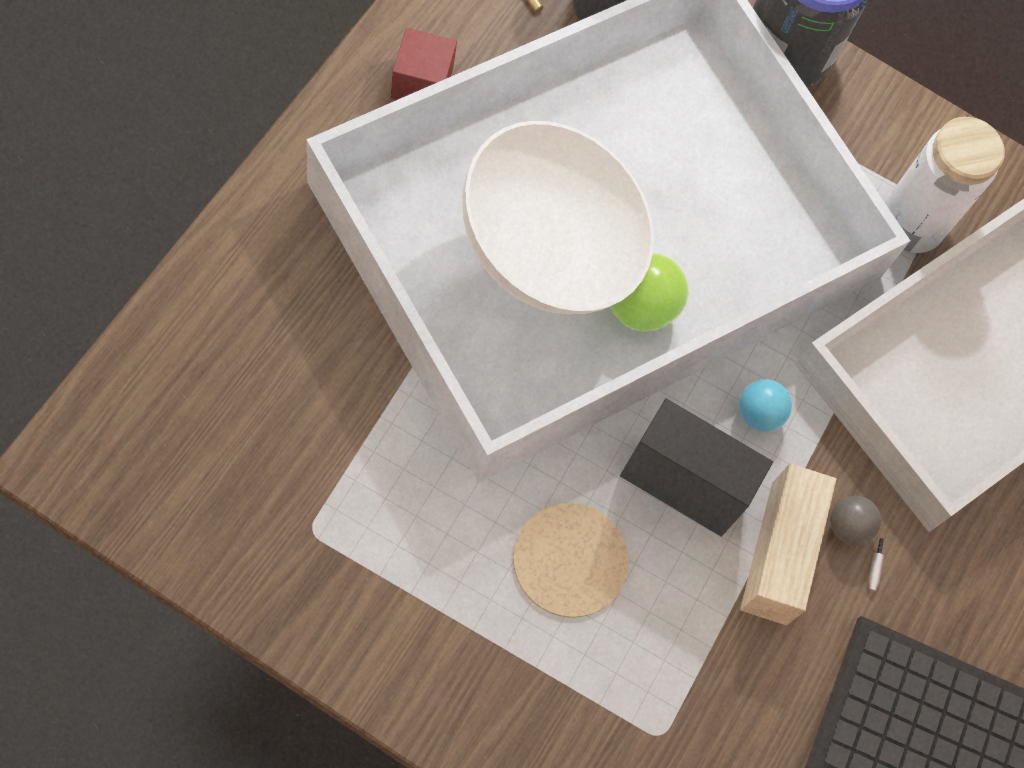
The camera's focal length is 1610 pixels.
* **the coaster seen at (570, 560) z-depth (centimetres):** 127
* **camera-to-jar seen at (945, 181) distance (centimetres):** 129
* **range to the spot at pixel (979, 112) (centimetres):** 237
* **est. distance the jar seen at (945, 181) to the spot at pixel (862, 405) (centimetres):** 19
